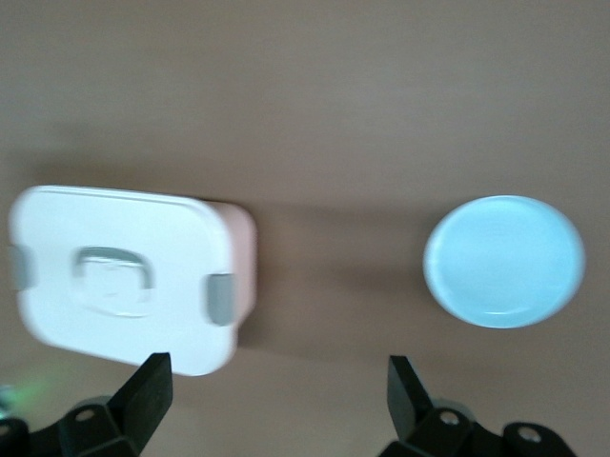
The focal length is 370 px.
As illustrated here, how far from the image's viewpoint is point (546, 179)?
47.0 cm

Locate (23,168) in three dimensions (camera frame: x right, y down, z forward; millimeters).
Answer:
(-535, -115, 687)

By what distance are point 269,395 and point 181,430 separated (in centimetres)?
22.0

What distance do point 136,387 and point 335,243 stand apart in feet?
1.48

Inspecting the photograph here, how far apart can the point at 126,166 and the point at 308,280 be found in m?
0.37

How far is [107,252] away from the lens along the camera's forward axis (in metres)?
0.48

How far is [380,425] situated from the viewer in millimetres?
602

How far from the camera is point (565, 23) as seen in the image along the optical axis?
43.2cm

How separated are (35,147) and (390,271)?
66.8 cm

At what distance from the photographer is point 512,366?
1.735ft

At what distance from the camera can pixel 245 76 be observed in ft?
1.78

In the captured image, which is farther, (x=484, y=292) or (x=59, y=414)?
(x=59, y=414)

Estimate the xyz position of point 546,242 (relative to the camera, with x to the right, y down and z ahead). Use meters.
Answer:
(0.313, 0.016, 0.479)

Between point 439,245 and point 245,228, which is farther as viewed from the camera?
point 245,228

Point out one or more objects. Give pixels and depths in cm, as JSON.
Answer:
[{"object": "blue plate", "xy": [503, 261], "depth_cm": 49.8}]

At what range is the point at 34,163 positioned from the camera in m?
0.68

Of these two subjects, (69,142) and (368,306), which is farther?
(69,142)

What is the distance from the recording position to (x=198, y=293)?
45.4cm
